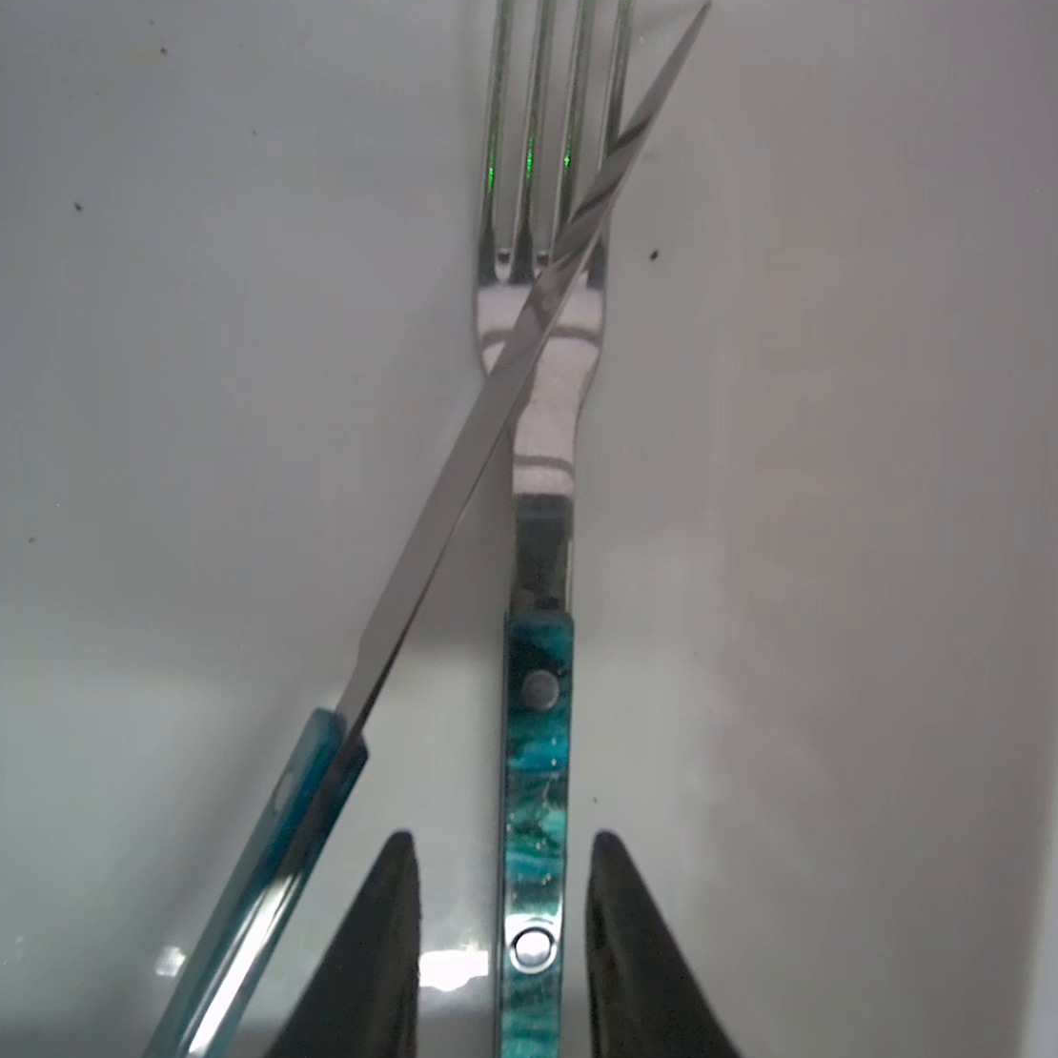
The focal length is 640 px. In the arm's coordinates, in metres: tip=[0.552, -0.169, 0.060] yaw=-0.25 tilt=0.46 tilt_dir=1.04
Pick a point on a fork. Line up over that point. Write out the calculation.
Fork: pixel (536, 750)
Going straight down, the gripper lands at: (481, 781)
Offset right in the picture ≈ 0.009 m
Offset up in the picture ≈ 0.010 m
Picture right, in the arm's axes = (cos(yaw), sin(yaw)) = (cos(-0.25), sin(-0.25)) = (0.969, -0.247)
Picture up, in the arm's axes = (-sin(yaw), cos(yaw)) = (0.247, 0.969)
Move = offset right * picture right + offset up * picture up = 0.009 * (0.969, -0.247) + 0.010 * (0.247, 0.969) = (0.011, 0.007) m
New position = tip + move = (0.552, -0.169) + (0.011, 0.007) = (0.563, -0.162) m
Length of the move = sqrt(0.011^2 + 0.007^2) = 0.013 m
Lined up to begin with (within 0.02 m)? 0.013 < 0.02, so yes
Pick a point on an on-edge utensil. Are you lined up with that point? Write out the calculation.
On-edge utensil: pixel (198, 1025)
Going straight down, the gripper lands at: (481, 781)
Offset right in the picture ≈ -0.049 m
Offset up in the picture ≈ -0.031 m
Picture right, in the arm's axes = (cos(yaw), sin(yaw)) = (cos(-0.25), sin(-0.25)) = (0.969, -0.247)
Picture up, in the arm's axes = (-sin(yaw), cos(yaw)) = (0.247, 0.969)
Move = offset right * picture right + offset up * picture up = -0.049 * (0.969, -0.247) + (-0.031) * (0.247, 0.969) = (-0.055, -0.018) m
New position = tip + move = (0.552, -0.169) + (-0.055, -0.018) = (0.497, -0.187) m
Length of the move = sqrt((-0.055)^2 + (-0.018)^2) = 0.058 m
Lined up (within 0.02 m)? 0.058 >= 0.02, so no
